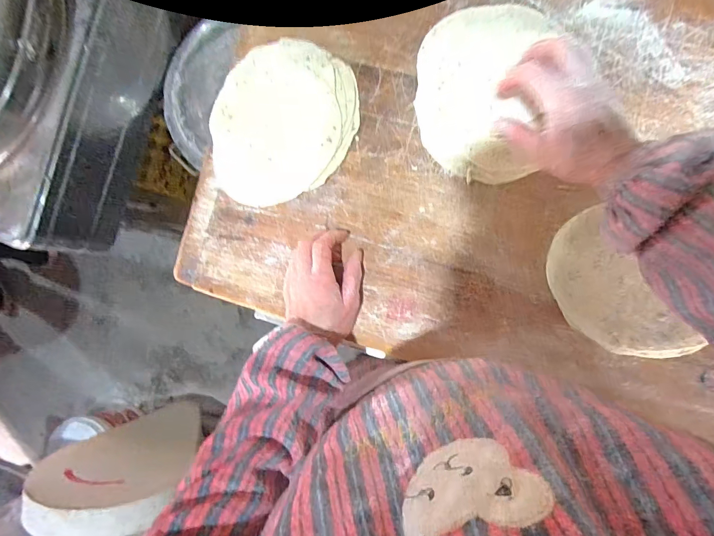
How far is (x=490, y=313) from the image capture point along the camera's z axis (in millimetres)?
403

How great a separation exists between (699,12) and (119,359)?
176.3 centimetres

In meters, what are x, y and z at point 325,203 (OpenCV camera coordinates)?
(-0.036, -0.076, 0.439)

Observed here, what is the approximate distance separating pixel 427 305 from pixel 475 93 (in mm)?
230

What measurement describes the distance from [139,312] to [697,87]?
1615 mm

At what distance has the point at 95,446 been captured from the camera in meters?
0.943

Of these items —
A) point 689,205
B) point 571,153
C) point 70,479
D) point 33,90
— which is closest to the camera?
point 689,205

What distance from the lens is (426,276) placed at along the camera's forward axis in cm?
41.5

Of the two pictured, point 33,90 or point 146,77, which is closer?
point 33,90

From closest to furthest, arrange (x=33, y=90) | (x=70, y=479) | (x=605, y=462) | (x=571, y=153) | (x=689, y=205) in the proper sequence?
1. (x=605, y=462)
2. (x=689, y=205)
3. (x=571, y=153)
4. (x=33, y=90)
5. (x=70, y=479)

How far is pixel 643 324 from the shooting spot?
14.36 inches

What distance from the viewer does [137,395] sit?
150.4cm

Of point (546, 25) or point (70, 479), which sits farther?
point (70, 479)

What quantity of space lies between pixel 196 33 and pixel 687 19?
0.858 metres

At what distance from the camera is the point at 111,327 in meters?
1.450

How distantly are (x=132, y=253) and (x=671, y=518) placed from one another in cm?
163.3

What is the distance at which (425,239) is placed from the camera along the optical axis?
0.417 meters

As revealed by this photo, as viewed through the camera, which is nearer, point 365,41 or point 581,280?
point 581,280

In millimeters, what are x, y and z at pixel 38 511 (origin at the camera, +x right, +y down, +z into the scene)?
(-660, 505, 782)

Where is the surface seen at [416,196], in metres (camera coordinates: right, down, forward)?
(0.067, -0.079, 0.421)

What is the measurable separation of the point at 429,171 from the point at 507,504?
0.340 meters

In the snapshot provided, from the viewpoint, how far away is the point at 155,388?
1.483 metres

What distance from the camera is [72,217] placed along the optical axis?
743 millimetres
